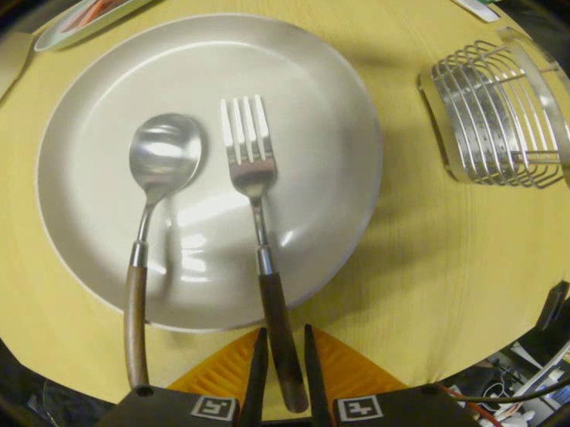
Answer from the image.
Query: Give me the depth of the point at (x=396, y=287).
Result: Roughly 15.9 centimetres
Query: Give me the depth of the point at (x=362, y=283).
Result: Roughly 15.7 centimetres
Query: Give me the depth of the point at (x=183, y=125).
Result: Roughly 13.1 centimetres
Query: Give me the depth of the point at (x=291, y=270).
Result: Roughly 13.5 centimetres
Query: Give me the depth of the point at (x=82, y=250).
Result: Roughly 12.4 centimetres
Query: Give me the depth of the point at (x=396, y=274).
Result: Roughly 15.8 centimetres
Query: So how far away from us is the point at (x=342, y=412) in this picture?
Result: Roughly 5.0 centimetres
Query: Could you work out the distance between the point at (x=362, y=283) and the point at (x=183, y=125)?
Result: Roughly 16.0 centimetres
